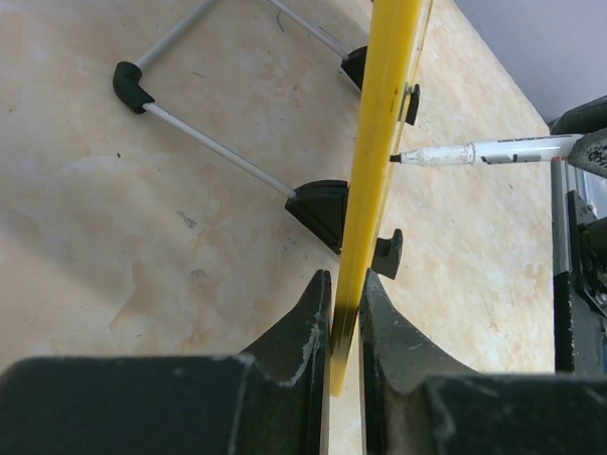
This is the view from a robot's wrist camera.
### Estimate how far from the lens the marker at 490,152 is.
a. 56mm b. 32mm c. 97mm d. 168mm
d.

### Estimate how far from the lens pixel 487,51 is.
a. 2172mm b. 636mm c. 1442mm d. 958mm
b.

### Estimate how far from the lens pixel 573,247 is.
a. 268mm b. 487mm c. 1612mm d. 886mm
b.

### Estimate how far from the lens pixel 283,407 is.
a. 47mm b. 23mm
a.

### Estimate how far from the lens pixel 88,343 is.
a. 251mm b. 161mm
b.

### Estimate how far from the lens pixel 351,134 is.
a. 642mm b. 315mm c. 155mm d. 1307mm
b.

